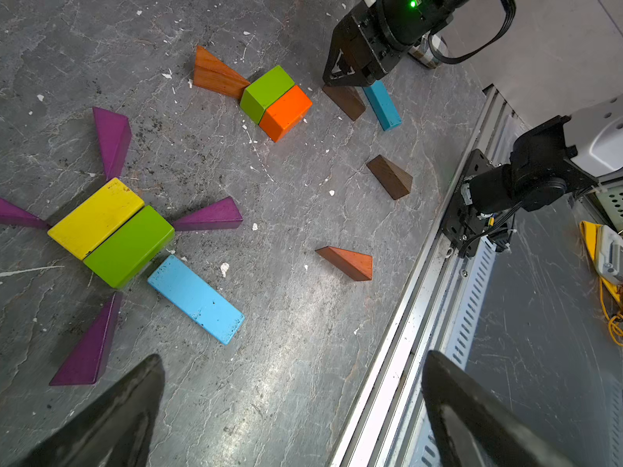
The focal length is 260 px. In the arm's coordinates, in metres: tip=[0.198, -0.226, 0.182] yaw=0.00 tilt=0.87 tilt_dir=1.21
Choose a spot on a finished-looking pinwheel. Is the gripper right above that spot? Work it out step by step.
Finished-looking pinwheel: pixel (110, 232)
Going straight down, the gripper lands at: (227, 340)
Gap right in the image ≈ -0.098 m
Gap up in the image ≈ 0.077 m
Image right, in the arm's axes = (cos(yaw), sin(yaw)) = (cos(0.00), sin(0.00)) = (1.000, 0.000)
Image up, in the arm's axes = (-sin(yaw), cos(yaw)) = (0.000, 1.000)
Move = gap right × image right + gap up × image up = -0.098 × (1.000, 0.000) + 0.077 × (0.000, 1.000) = (-0.098, 0.077) m
New position = tip + move = (0.198, -0.226) + (-0.098, 0.077) = (0.100, -0.149) m
Length of the move = √((-0.098)² + 0.077²) = 0.125 m
Lined up (within 0.02 m)? 0.125 ≥ 0.02, so no
